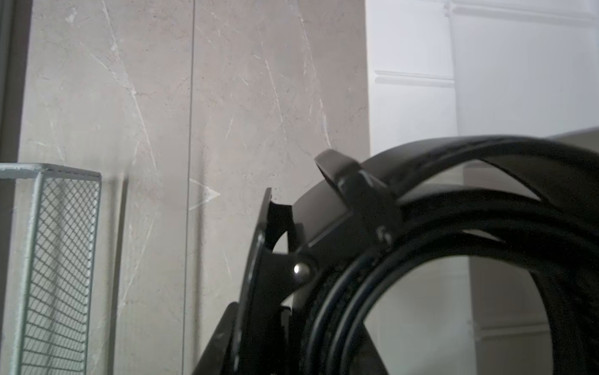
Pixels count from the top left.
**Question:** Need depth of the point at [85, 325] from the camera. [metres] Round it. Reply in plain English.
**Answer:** Looking through the camera, the point at [85, 325] is about 0.28 metres away.

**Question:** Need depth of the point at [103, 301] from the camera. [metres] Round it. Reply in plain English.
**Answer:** Looking through the camera, the point at [103, 301] is about 0.28 metres away.

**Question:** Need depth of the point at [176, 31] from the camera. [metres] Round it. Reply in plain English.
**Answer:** Looking through the camera, the point at [176, 31] is about 0.30 metres away.

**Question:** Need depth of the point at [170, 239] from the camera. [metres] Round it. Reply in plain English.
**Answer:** Looking through the camera, the point at [170, 239] is about 0.29 metres away.

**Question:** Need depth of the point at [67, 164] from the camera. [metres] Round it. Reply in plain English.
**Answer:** Looking through the camera, the point at [67, 164] is about 0.27 metres away.

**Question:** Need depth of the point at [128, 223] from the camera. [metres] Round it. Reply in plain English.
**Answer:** Looking through the camera, the point at [128, 223] is about 0.28 metres away.

